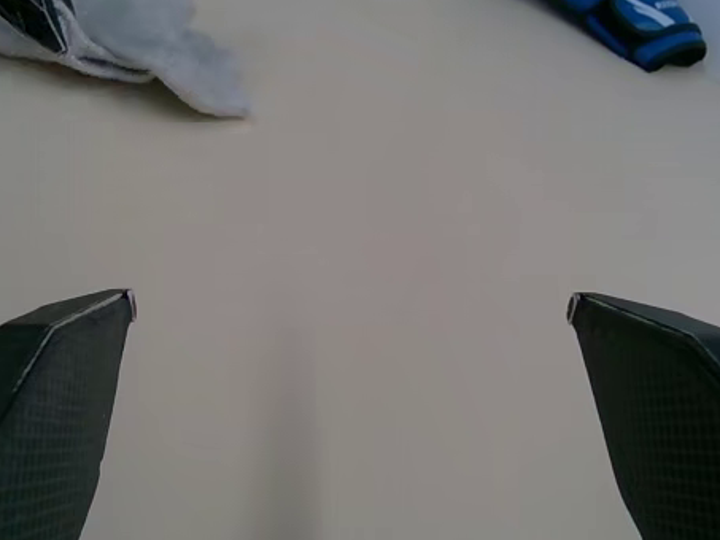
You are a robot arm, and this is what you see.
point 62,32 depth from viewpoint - 283 millimeters
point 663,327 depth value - 78 millimeters
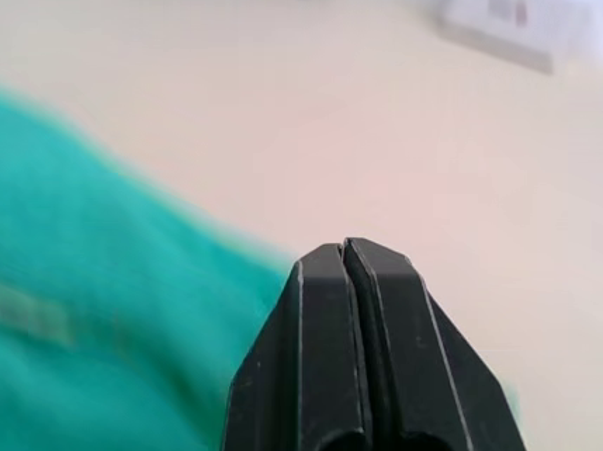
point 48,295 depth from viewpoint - 141 millimeters
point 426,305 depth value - 72 millimeters
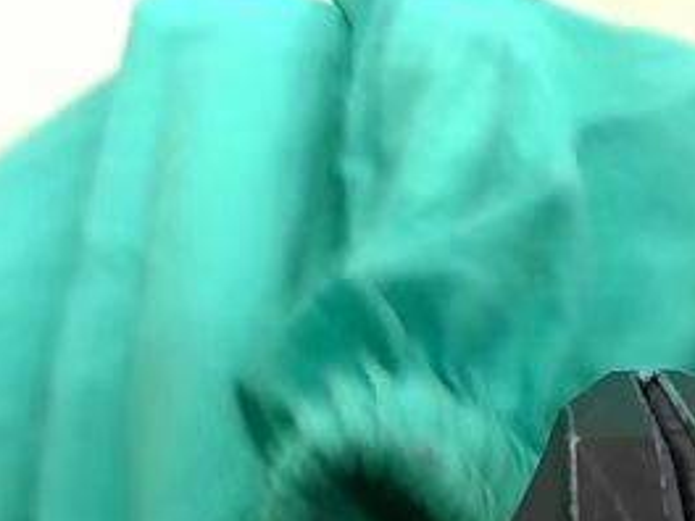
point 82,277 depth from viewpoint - 132 millimeters
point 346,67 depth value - 165 millimeters
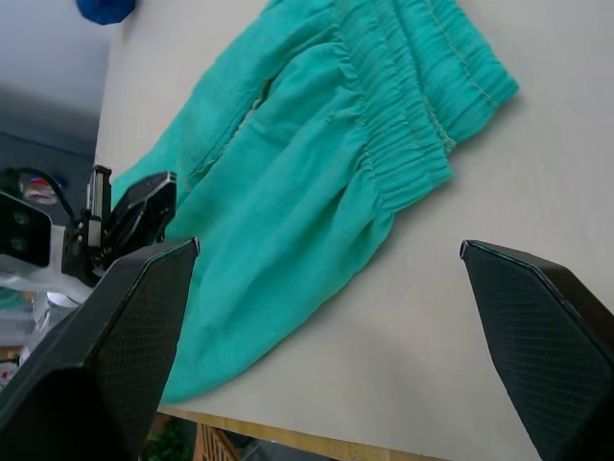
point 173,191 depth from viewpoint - 235 millimeters
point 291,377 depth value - 188 millimeters
